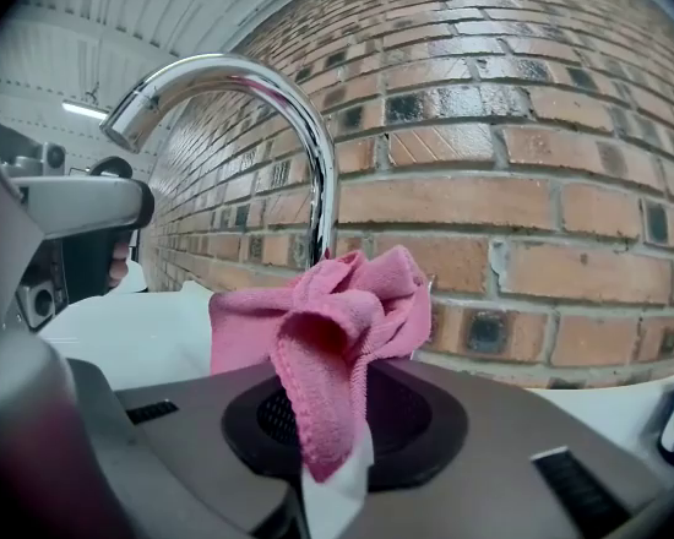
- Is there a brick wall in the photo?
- Yes, there is a brick wall in the background.
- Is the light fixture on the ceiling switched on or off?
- The ceiling light is switched on.
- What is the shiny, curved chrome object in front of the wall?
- A faucet
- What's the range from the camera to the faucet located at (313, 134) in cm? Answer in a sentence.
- By my estimate, the faucet located at (313, 134) is 11.1 cm from the camera.
